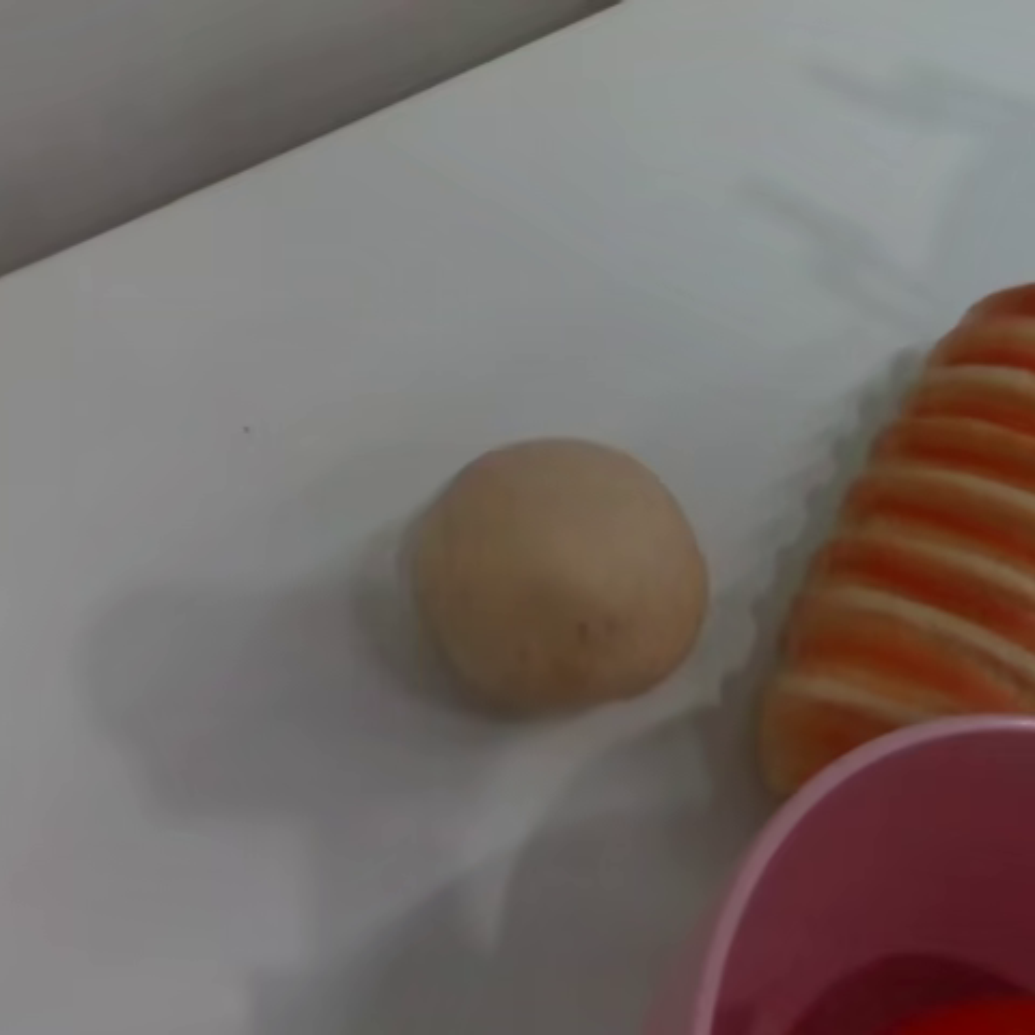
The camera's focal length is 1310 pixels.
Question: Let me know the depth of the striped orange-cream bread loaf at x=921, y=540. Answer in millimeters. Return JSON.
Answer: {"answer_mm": 274}

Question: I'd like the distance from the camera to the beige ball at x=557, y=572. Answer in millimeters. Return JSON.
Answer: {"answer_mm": 267}

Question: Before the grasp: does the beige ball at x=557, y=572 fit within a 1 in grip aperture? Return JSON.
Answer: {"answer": false}

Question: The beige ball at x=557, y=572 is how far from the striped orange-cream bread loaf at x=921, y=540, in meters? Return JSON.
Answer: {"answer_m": 0.077}

